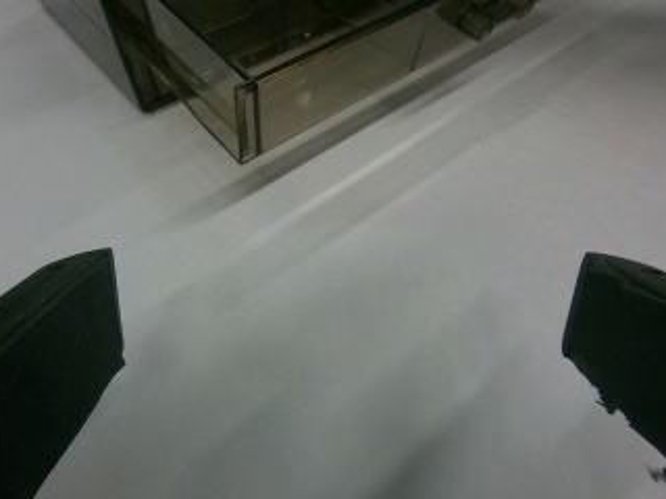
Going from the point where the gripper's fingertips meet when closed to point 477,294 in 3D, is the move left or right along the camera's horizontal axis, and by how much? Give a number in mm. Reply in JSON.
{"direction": "right", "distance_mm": 47}

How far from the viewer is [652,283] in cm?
7.5

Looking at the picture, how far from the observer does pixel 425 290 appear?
0.509ft

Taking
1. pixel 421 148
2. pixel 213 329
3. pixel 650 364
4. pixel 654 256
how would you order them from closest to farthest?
pixel 650 364 → pixel 213 329 → pixel 654 256 → pixel 421 148

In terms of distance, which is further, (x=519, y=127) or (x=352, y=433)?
(x=519, y=127)

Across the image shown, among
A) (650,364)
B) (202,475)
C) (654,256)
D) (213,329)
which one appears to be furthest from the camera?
(654,256)

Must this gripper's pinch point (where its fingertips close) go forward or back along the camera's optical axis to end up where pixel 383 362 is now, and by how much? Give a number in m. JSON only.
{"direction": "forward", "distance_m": 0.026}

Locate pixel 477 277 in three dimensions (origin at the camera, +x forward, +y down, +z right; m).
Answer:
(0.159, 0.010, 0.049)

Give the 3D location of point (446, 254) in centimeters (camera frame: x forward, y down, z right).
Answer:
(16.4, 0.2, 4.0)

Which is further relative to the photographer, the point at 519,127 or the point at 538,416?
the point at 519,127

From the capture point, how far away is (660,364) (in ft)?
0.23

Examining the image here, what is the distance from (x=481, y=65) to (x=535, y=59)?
29mm

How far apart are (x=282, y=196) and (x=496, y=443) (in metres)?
0.11

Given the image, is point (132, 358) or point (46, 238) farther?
point (46, 238)

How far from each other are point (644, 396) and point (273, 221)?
0.12 m

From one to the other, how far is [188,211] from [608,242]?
15.5cm

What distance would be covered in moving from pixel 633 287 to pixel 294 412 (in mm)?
90

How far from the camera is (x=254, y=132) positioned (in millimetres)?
137

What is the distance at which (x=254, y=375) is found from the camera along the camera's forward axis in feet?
0.44

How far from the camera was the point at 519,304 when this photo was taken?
0.15 m

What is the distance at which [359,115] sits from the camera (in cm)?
20.5

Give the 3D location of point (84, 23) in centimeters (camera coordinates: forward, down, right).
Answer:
(19.6, -10.2, -11.3)

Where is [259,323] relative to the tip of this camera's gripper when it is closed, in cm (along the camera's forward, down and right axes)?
(3.1, 1.6, -2.5)

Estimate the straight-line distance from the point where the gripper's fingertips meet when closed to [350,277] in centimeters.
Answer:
4.3

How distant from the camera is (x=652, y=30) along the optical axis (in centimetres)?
25.4

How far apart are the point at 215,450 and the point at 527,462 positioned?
0.280 feet

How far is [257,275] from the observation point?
0.509 feet
